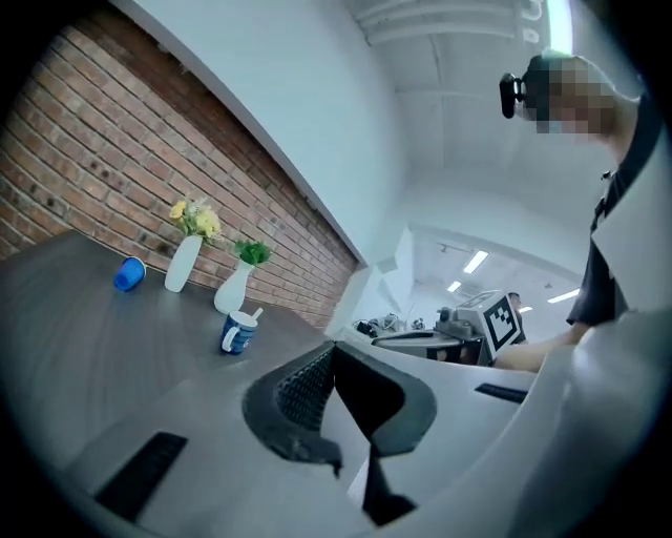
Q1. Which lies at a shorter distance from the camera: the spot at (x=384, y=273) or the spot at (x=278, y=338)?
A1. the spot at (x=278, y=338)

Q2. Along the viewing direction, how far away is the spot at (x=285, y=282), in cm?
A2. 99.8 cm

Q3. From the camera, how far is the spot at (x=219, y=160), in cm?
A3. 49.0 cm

